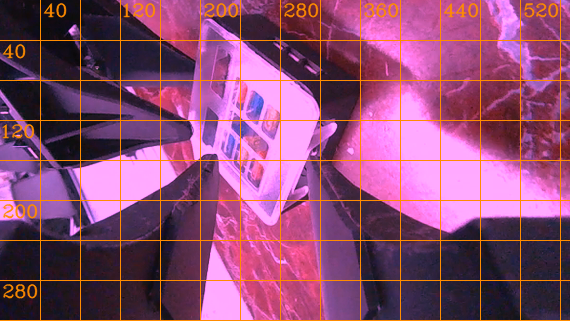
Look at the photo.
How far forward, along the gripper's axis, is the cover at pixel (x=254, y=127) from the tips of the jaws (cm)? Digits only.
3.9
